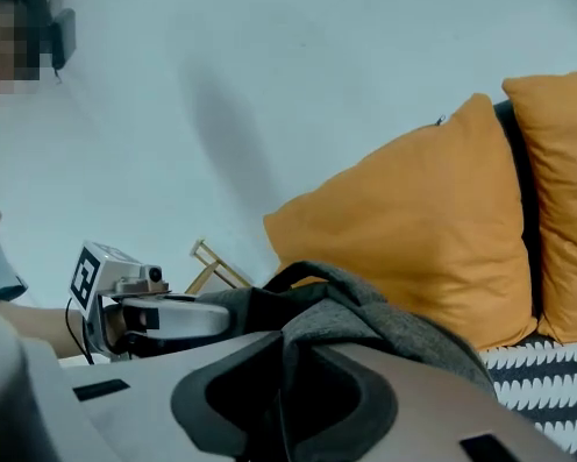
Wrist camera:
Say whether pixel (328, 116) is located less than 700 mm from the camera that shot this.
yes
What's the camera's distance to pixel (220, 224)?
roughly 852 mm
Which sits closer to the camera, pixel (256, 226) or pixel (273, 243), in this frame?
pixel (273, 243)
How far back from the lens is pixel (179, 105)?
roughly 480 mm
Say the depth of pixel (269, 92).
roughly 384 mm
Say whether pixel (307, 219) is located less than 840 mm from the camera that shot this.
yes
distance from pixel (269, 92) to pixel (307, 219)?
roughly 334 mm
